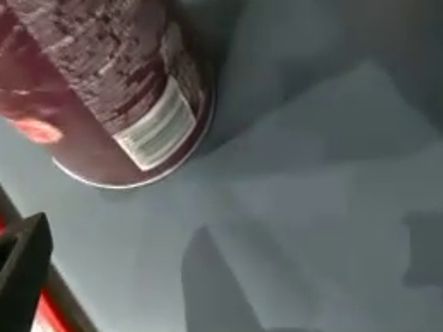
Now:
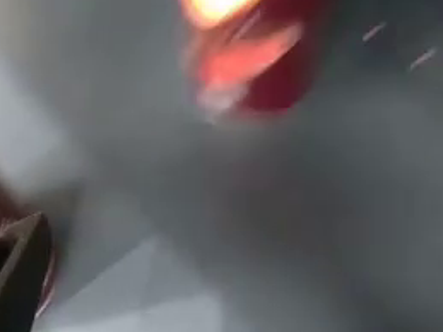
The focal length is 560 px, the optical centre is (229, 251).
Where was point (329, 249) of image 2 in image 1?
out of view
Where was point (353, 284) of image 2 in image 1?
out of view
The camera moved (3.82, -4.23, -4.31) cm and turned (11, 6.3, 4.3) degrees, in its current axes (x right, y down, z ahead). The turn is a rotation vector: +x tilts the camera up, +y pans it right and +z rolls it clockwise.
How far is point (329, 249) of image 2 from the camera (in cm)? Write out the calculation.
In image 1: out of view, so can't triangulate
Depth ~ 27.7 cm
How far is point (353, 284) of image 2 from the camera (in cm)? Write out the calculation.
In image 1: out of view, so can't triangulate
Depth ~ 26.9 cm
